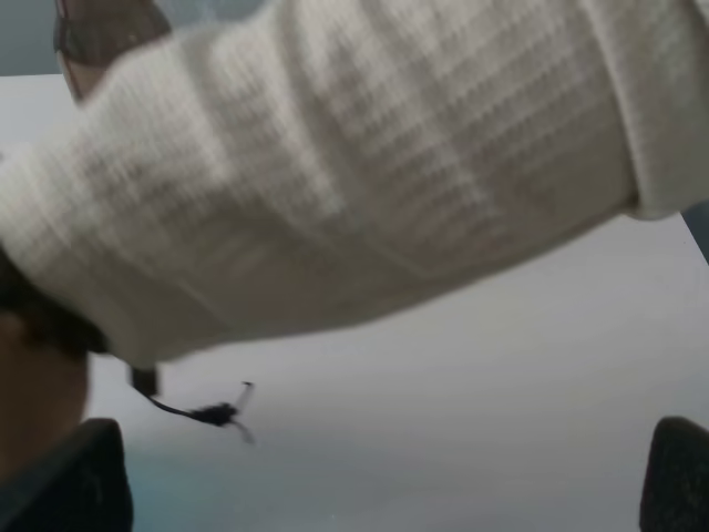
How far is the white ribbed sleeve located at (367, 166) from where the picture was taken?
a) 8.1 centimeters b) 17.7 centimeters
b) 17.7 centimeters

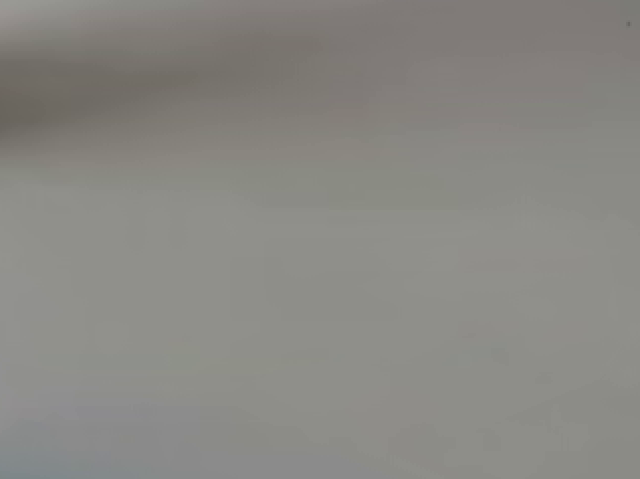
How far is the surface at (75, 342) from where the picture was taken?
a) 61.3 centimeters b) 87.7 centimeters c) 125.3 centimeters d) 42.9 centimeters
d) 42.9 centimeters

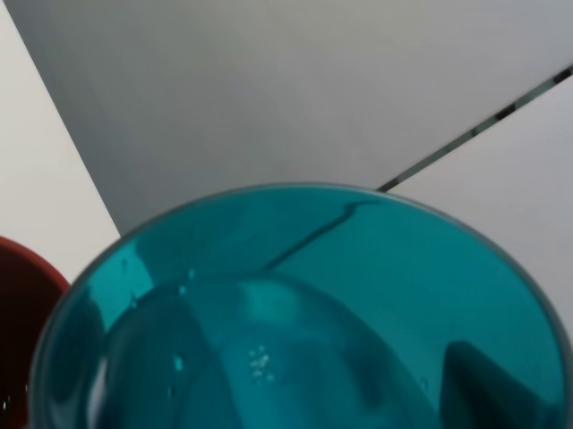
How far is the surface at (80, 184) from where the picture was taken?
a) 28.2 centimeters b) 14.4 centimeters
a) 28.2 centimeters

